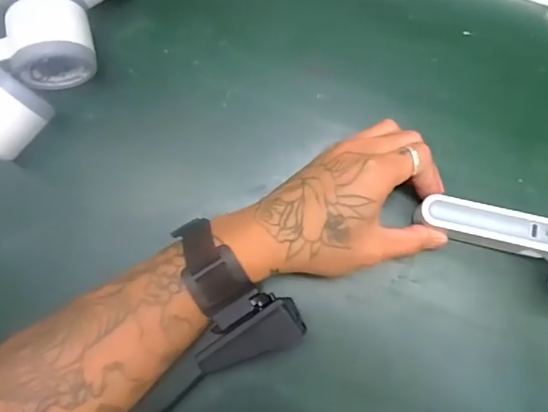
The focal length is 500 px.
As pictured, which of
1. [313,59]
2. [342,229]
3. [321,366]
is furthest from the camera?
[313,59]

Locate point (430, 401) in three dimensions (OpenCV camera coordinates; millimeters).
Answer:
(113, 138, 368)

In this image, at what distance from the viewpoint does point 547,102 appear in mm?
388

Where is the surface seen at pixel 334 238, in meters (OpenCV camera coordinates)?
(0.040, 0.020, 0.324)

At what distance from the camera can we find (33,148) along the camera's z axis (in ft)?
1.303

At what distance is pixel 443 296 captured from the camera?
0.374m

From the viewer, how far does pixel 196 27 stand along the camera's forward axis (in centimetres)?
42.1

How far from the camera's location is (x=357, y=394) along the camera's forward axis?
371 millimetres

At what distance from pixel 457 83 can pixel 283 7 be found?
0.529ft

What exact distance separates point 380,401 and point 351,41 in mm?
278

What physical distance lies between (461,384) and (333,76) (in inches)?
9.99

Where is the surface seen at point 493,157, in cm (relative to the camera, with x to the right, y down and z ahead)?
(17.7, -3.9, 38.9)

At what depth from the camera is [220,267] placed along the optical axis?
32.5cm

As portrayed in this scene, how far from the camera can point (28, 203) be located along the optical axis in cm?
40.5

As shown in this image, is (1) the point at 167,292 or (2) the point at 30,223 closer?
(1) the point at 167,292

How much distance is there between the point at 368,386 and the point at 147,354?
0.156 metres

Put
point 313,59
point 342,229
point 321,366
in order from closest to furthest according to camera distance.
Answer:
point 342,229
point 321,366
point 313,59

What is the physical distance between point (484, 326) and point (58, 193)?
1.117 feet

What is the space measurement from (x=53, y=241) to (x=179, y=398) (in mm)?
160

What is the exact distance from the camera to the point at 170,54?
413 millimetres

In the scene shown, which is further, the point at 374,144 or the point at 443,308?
the point at 443,308

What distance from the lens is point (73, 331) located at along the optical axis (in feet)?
1.068

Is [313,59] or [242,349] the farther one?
[313,59]
